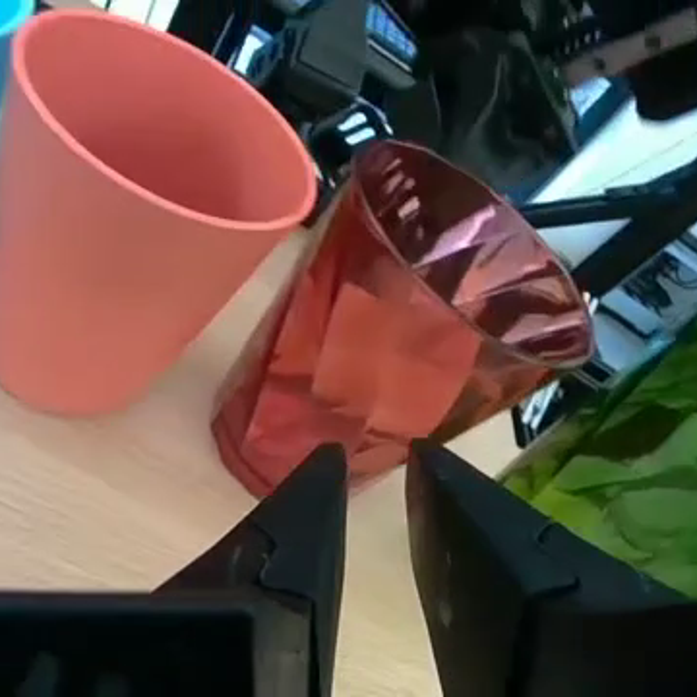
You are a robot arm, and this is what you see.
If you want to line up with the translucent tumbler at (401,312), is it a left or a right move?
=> right
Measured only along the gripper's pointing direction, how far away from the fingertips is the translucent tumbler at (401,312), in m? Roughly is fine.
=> 0.06 meters
